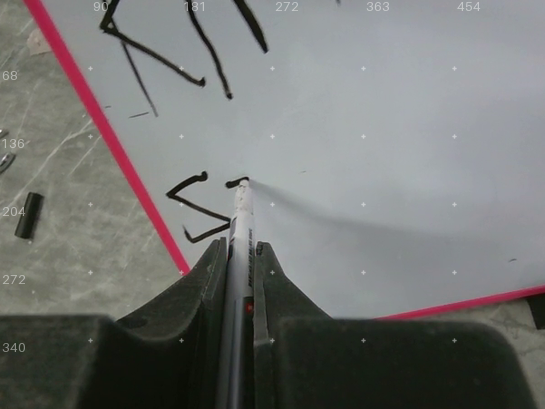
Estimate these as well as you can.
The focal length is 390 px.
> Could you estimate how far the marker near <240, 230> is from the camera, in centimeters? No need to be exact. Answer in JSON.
{"value_cm": 15}
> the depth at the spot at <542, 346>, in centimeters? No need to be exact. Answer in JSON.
{"value_cm": 26}
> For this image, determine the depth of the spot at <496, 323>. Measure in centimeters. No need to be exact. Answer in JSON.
{"value_cm": 27}
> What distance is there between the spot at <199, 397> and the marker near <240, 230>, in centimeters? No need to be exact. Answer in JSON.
{"value_cm": 8}
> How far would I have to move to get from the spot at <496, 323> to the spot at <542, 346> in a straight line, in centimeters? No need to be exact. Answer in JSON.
{"value_cm": 3}
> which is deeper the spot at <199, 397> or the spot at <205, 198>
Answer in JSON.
{"value": "spot at <205, 198>"}
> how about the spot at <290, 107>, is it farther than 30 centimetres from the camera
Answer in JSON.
{"value": false}
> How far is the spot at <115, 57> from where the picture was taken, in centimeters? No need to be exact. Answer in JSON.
{"value_cm": 15}
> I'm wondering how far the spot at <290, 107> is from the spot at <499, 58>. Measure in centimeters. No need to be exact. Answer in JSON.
{"value_cm": 9}
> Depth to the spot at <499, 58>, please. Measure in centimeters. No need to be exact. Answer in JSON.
{"value_cm": 16}
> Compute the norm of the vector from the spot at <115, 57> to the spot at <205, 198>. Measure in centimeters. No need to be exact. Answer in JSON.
{"value_cm": 7}
